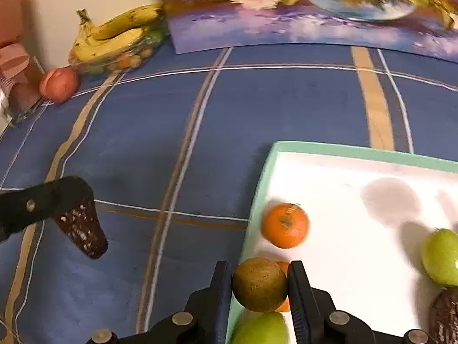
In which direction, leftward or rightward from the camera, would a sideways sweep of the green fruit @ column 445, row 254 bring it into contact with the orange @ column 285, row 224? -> leftward
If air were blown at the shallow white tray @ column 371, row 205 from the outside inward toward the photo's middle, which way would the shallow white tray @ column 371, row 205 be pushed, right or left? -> left
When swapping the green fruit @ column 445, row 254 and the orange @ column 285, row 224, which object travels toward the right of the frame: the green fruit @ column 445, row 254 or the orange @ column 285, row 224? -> the orange
